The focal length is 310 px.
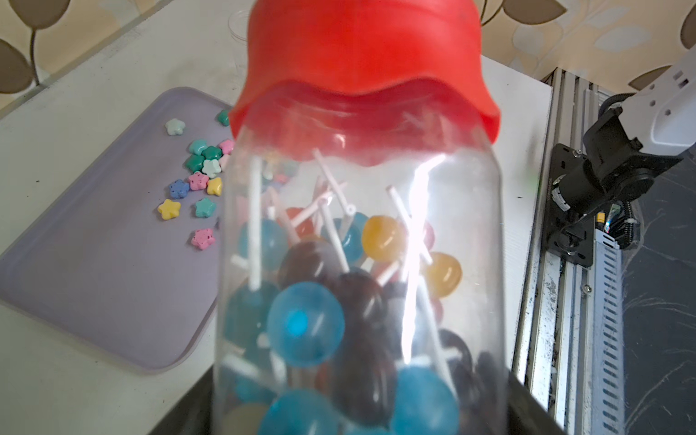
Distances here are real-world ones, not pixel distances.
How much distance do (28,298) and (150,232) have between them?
11.7 cm

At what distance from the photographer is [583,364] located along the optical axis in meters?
0.364

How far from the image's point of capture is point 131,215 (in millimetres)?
372

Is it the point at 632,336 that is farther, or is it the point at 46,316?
the point at 632,336

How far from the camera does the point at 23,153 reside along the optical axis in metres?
0.390

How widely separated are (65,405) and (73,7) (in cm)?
49.2

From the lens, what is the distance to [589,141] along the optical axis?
385 mm

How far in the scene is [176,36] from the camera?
19.81 inches

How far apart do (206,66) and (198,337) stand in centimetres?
38.4

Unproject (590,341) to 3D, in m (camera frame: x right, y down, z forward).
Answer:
(0.300, 0.142, 0.376)

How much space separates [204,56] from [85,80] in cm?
16.5

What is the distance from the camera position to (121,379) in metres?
0.310

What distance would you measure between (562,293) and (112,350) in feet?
1.712

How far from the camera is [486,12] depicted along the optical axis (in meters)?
0.583

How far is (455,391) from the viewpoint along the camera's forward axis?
65 mm

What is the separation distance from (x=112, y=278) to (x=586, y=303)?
22.41 inches

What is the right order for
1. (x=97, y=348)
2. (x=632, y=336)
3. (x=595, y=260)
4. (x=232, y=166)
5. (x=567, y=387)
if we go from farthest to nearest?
(x=595, y=260)
(x=632, y=336)
(x=567, y=387)
(x=97, y=348)
(x=232, y=166)

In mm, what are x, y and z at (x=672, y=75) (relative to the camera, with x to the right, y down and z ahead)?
(328, -135, 287)

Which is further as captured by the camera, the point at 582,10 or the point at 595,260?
the point at 582,10

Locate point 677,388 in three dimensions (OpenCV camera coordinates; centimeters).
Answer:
(39.7, 19.1, 36.5)

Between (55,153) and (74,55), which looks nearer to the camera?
(55,153)

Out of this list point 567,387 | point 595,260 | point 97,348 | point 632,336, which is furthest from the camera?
point 595,260

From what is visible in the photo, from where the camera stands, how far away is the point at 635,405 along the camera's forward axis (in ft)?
1.151
